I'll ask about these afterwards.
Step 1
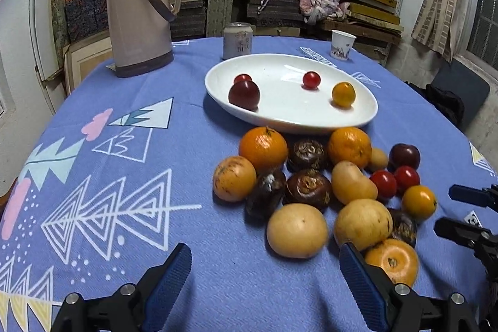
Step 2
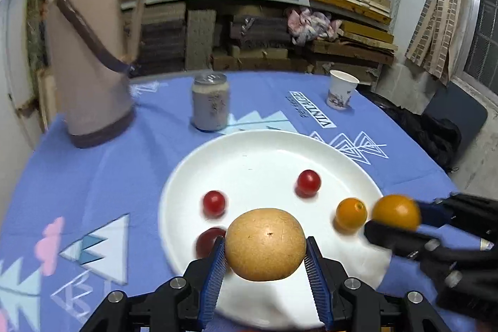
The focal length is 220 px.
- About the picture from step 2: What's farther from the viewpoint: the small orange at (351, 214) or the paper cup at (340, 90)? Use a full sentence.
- In terms of distance to the camera, between the small orange at (351, 214) and the paper cup at (340, 90) the larger belongs to the paper cup.
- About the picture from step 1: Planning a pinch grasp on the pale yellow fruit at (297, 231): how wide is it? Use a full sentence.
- The estimated width of the pale yellow fruit at (297, 231) is 43 mm.
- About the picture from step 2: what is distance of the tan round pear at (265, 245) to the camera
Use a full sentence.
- The photo places the tan round pear at (265, 245) at a depth of 101 mm.
